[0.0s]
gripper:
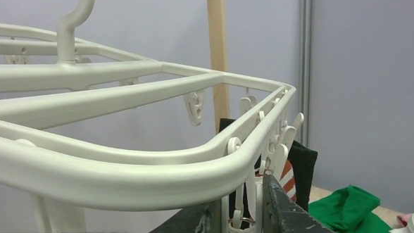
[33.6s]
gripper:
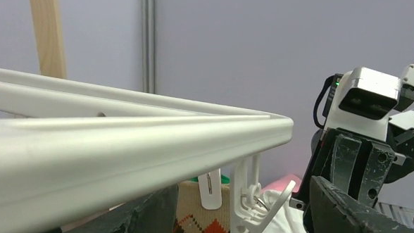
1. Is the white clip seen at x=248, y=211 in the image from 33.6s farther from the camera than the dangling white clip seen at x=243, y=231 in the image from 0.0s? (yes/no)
Yes
